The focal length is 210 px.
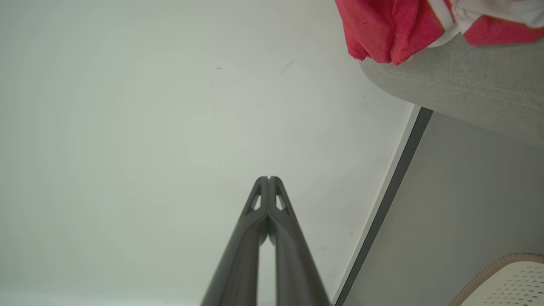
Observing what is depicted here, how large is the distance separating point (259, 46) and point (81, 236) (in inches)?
34.54

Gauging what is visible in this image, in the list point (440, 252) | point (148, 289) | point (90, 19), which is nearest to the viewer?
point (90, 19)

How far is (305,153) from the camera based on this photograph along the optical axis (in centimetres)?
62.8

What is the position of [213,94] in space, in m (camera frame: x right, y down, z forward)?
(-0.152, -0.193, 0.535)

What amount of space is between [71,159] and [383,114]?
36.22 inches

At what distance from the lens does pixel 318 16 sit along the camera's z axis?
471 millimetres

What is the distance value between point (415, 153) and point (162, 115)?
76.9cm

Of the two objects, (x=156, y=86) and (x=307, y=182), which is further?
(x=307, y=182)

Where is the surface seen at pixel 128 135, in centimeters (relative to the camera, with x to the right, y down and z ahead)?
(-39.7, -9.1, 56.6)

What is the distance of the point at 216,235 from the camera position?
0.75 m

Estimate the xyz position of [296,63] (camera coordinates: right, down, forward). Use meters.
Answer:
(0.064, -0.262, 0.515)

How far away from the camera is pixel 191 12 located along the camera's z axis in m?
0.45

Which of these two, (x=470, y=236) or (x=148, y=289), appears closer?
(x=470, y=236)

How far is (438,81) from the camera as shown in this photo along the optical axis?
0.689 ft

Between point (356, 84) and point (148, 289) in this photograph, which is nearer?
point (356, 84)

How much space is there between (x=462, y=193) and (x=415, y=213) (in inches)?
6.57

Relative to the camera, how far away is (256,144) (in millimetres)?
606

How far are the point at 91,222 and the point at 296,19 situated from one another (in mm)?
890

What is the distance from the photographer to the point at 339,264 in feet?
2.88

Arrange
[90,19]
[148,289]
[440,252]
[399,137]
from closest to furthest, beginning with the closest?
[90,19]
[440,252]
[399,137]
[148,289]

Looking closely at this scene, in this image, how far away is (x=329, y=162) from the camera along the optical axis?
650 millimetres

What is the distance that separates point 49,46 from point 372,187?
0.97 meters

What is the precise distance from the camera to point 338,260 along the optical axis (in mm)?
865
